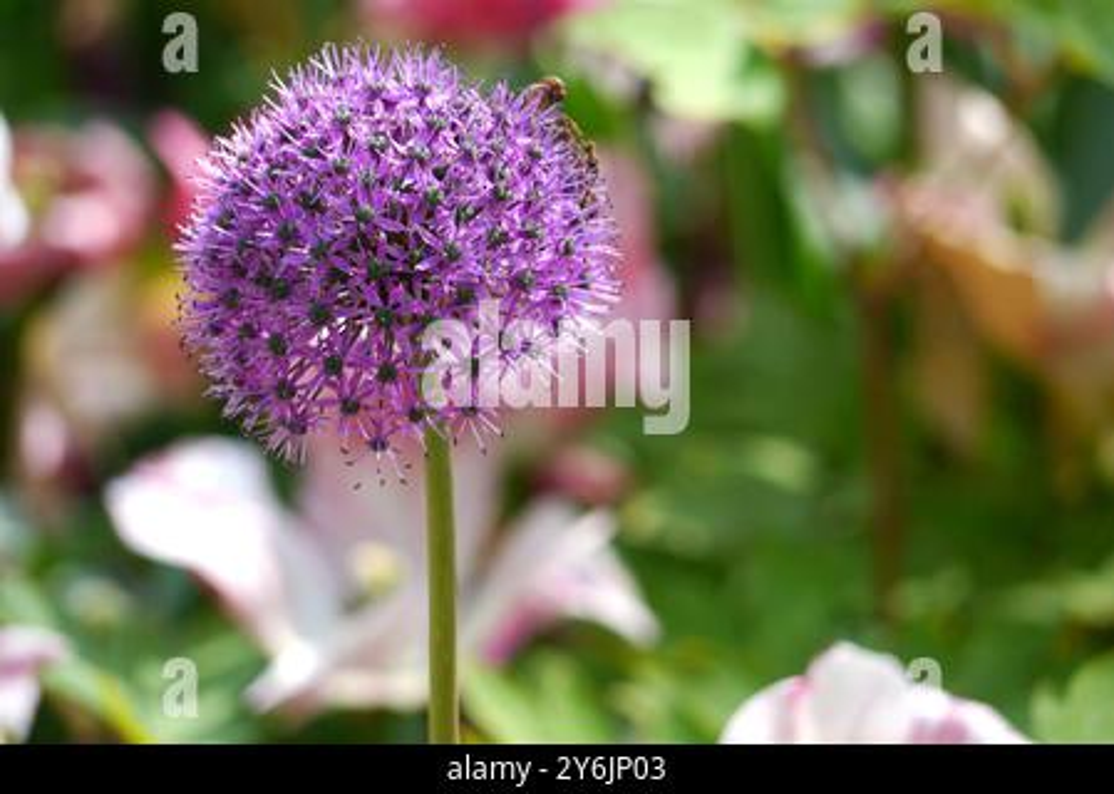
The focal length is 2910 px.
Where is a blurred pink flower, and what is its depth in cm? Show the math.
Pixel: (365, 569)
Opposite edges: (117, 529), (653, 619)
Size in the image = √((653 - 117)² + (619 - 529)²) = 544 px
Real size ≈ 15.4 cm
Distance = focal length × real size / size in the image = 2910 × 15.4 / 544 = 82.4 cm
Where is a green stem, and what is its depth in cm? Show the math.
Pixel: (442, 594)
Opposite edges: (435, 430), (445, 743)
Size in the image = √((445 - 435)² + (743 - 430)²) = 313 px
Real size ≈ 6.0 cm
Distance = focal length × real size / size in the image = 2910 × 6.0 / 313 = 55.8 cm
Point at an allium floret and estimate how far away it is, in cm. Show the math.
Pixel: (383, 241)
Opposite edges: (199, 361), (571, 127)
Size in the image = √((571 - 199)² + (361 - 127)²) = 439 px
Real size ≈ 8.5 cm
Distance = focal length × real size / size in the image = 2910 × 8.5 / 439 = 56.3 cm
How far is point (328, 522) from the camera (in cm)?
89.0
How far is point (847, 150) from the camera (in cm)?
98.6
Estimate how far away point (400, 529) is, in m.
0.90
